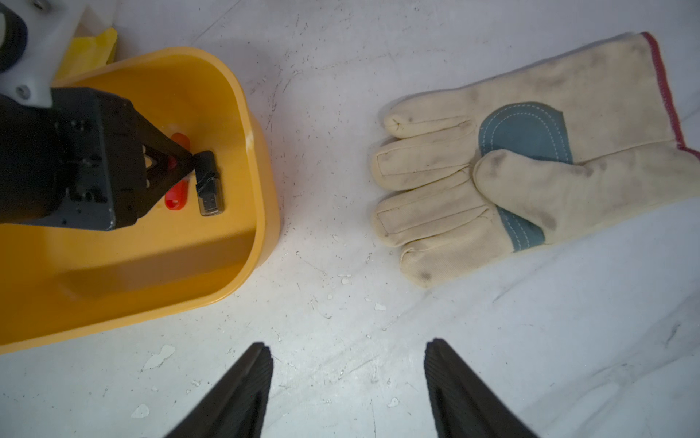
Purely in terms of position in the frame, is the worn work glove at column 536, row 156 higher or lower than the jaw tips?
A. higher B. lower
A.
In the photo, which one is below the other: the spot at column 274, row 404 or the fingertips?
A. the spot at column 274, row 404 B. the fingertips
A.
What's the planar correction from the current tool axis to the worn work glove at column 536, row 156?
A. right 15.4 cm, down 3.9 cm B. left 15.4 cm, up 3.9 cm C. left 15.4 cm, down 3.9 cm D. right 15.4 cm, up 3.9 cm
D.
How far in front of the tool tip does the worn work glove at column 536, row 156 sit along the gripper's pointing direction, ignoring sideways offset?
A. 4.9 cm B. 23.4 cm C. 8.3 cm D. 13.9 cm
D.
